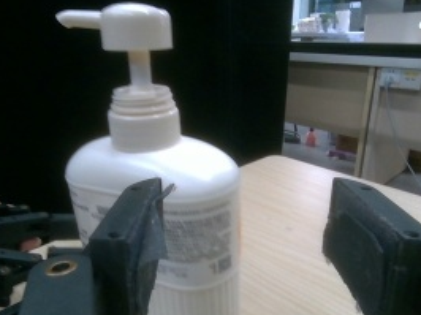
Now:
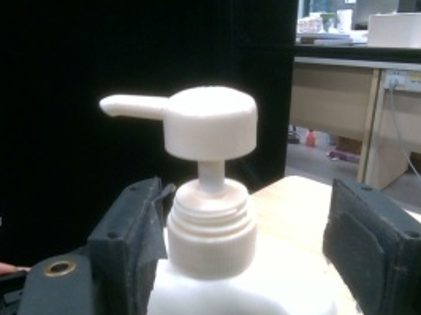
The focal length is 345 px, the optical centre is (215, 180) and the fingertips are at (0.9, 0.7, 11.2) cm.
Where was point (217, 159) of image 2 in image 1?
[138, 49]
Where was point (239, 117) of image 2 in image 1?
[155, 17]
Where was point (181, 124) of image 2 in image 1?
[110, 21]
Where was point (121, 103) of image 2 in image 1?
[71, 15]
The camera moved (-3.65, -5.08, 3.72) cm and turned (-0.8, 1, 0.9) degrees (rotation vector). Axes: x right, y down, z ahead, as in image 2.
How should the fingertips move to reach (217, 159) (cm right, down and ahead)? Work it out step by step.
In image 1: (138, 49)
Lens distortion: small
With the camera's turn undone = (138, 49) rotated by (0.8, -1, -0.9) degrees = (129, 44)
Disparity in y = 44 - 159 = -115 px
Pixels from centre = 44 - 180 = -136 px
Depth = (focal length * move down - pixels from centre * move ahead) / disparity = (345 * (-5.08) - (-136) * 3.72) / (-115) = (-1752.6 - (-505.92)) / (-115) = -1246.68 / (-115) = 10.8 cm
Right of the camera = (x - centre x) * depth / focal length = (217 - 215) * 10.8 / 345 = 0.1 cm
Down from the camera = (y - centre y) * depth / focal length = (159 - 180) * 10.8 / 345 = -0.7 cm
From the fingertips = (right, down, depth) - fingertips = (0.1, -0.7, 10.8) - (0.9, 0.7, 11.2) = (-0.8, -1.4, -0.4) cm
Between the fingers? maybe
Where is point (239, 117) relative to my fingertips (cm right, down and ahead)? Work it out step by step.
In image 1: (155, 17)
Lens distortion: small
With the camera's turn undone = (155, 17) rotated by (0.8, -1, -0.9) degrees = (146, 12)
Disparity in y = 12 - 117 = -105 px
Pixels from centre = 12 - 180 = -168 px
Depth = (focal length * move down - pixels from centre * move ahead) / disparity = (345 * (-5.08) - (-168) * 3.72) / (-105) = (-1752.6 - (-624.96)) / (-105) = -1127.64 / (-105) = 10.7 cm
Right of the camera = (x - centre x) * depth / focal length = (239 - 215) * 10.7 / 345 = 0.7 cm
Down from the camera = (y - centre y) * depth / focal length = (117 - 180) * 10.7 / 345 = -2.0 cm
From the fingertips = (right, down, depth) - fingertips = (0.7, -2.0, 10.7) - (0.9, 0.7, 11.2) = (-0.2, -2.7, -0.5) cm
Between the fingers? no
